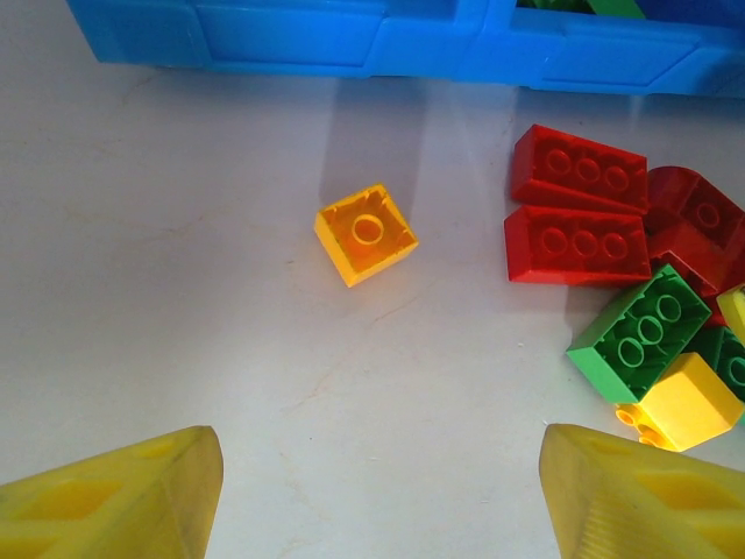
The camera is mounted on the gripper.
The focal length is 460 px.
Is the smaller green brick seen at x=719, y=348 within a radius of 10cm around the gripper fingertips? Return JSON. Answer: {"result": false}
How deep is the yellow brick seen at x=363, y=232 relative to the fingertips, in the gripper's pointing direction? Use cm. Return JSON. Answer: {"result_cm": 10.8}
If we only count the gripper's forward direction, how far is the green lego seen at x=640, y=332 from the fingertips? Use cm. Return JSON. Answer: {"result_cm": 10.3}
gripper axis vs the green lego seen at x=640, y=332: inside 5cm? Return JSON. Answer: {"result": false}
